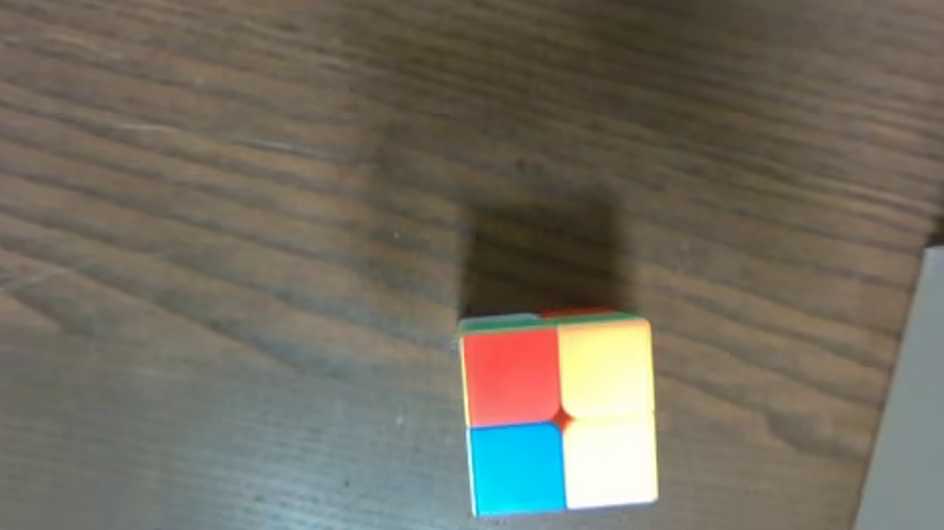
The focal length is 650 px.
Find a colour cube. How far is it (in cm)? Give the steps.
Pixel: (558, 366)
Opposite edges: (553, 314), (566, 510)
Apparent span = sqrt((566 - 553)^2 + (510 - 314)^2) = 196 px
Real span: about 5.2 cm
Depth = focal length * real span / apparent span = 650 * 5.2 / 196 = 17.2 cm
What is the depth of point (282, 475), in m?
0.22
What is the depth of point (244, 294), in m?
0.21
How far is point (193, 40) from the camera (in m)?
0.20
